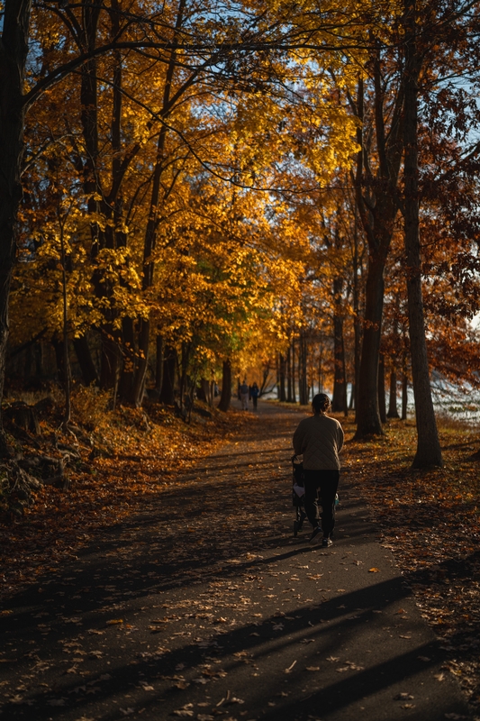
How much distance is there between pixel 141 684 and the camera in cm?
480

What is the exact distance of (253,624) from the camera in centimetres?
607

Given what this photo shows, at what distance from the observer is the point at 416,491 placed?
43.5 feet

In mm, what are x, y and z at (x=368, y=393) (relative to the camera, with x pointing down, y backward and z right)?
(1075, -23500, 4212)

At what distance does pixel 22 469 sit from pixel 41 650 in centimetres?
701

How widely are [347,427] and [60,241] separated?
18.0m

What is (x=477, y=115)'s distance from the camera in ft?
45.2

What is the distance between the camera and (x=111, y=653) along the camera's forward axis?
5383 mm

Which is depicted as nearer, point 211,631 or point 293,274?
point 211,631

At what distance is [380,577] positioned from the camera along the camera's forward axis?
24.6 feet

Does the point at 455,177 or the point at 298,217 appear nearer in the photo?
the point at 455,177

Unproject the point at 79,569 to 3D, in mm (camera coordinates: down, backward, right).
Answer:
(2362, -8141, -1816)

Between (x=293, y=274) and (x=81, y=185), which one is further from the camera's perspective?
(x=293, y=274)

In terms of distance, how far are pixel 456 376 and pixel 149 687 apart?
22.1 metres

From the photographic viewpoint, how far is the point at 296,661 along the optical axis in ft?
16.9

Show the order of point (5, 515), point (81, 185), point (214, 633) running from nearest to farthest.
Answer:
point (214, 633)
point (5, 515)
point (81, 185)

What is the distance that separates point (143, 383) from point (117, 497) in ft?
34.5

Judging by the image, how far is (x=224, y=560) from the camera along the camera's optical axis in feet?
27.8

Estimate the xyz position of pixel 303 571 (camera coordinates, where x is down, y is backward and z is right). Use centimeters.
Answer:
(230, -783, 69)

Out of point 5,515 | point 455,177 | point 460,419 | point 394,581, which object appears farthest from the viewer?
point 460,419

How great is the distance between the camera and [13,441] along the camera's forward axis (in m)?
13.0

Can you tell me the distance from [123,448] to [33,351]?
729 inches

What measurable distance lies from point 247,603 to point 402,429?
23.5m
